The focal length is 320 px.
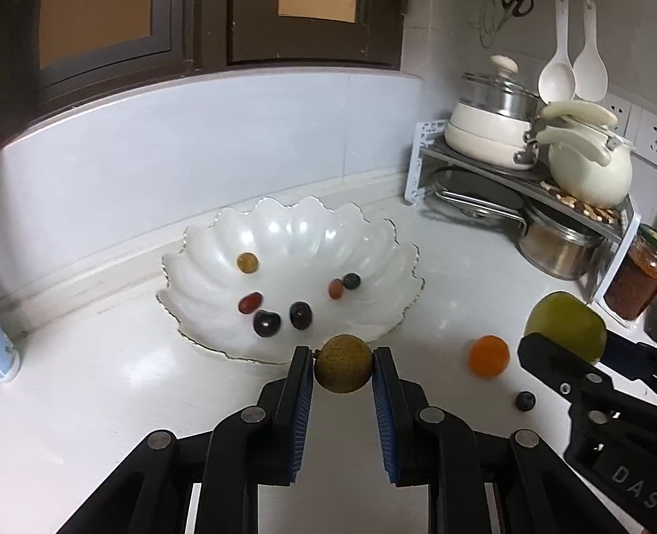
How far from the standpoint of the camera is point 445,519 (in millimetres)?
42

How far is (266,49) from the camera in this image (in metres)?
0.39

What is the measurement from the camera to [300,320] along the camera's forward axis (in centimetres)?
31.9

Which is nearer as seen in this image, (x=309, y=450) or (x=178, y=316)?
(x=309, y=450)

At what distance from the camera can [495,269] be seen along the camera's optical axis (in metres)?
0.44

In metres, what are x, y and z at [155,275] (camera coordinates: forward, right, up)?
(0.400, -0.246, -0.011)

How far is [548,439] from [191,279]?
16.57 inches

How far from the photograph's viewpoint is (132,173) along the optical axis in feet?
1.08

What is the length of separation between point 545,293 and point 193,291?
0.48 meters

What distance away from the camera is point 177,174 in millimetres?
367

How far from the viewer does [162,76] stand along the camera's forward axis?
343mm

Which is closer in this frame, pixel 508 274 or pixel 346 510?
pixel 346 510

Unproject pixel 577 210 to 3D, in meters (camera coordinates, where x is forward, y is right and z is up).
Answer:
(0.345, 0.357, 0.084)

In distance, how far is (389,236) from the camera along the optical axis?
0.38 metres

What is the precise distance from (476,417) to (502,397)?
1.60 inches

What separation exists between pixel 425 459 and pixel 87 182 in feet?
1.38

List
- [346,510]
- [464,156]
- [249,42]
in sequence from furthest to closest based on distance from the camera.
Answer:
[464,156] → [249,42] → [346,510]

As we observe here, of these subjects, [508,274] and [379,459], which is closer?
[379,459]

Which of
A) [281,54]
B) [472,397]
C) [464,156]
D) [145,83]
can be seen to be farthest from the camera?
[464,156]

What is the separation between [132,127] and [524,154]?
0.55 metres

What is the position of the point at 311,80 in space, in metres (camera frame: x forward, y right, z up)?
(0.401, -0.027, 0.270)

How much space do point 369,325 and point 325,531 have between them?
0.20 metres

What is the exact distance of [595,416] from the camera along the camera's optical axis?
0.06 metres
